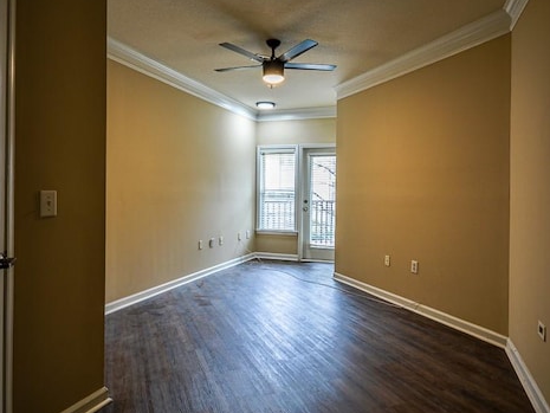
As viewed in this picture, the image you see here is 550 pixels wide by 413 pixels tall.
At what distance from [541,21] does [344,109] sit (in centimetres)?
282

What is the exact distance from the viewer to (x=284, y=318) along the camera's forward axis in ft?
11.5

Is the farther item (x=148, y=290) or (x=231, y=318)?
(x=148, y=290)

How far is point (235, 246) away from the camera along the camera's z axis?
6.03 m

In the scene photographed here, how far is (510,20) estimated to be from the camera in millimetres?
2633

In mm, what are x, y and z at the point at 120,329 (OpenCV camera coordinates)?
(-1318, 1048, 3238)

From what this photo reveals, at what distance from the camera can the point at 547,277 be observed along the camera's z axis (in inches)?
76.7

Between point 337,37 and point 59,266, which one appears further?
point 337,37

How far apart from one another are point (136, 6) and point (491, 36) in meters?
2.79

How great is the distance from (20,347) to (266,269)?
162 inches

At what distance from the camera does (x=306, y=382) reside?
2.33 metres

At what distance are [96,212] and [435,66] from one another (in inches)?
124

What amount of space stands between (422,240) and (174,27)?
3014mm

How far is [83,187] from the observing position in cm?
198

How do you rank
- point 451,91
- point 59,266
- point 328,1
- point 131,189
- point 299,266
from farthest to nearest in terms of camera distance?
point 299,266, point 131,189, point 451,91, point 328,1, point 59,266

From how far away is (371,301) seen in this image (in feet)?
13.2

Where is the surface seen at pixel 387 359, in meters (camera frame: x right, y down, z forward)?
(0.82, 1.10, 2.65)

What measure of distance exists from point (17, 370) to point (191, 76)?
11.9 ft

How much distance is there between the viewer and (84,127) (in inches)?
77.3

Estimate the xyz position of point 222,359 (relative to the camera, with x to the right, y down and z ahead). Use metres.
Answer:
(-0.37, 1.09, 2.68)

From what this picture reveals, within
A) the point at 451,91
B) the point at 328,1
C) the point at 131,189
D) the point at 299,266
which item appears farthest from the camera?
the point at 299,266

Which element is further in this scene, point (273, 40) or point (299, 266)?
point (299, 266)

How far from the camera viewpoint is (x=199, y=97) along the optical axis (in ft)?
16.2
